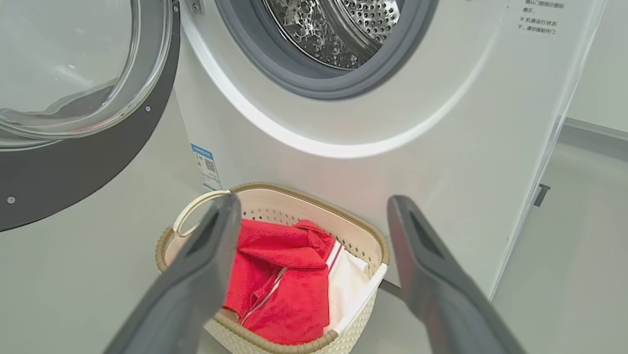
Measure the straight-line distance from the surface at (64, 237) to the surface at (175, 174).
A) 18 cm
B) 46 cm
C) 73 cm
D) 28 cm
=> D)
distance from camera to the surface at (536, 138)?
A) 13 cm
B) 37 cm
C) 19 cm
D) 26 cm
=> B)
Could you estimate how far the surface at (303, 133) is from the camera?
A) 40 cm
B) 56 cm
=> B)
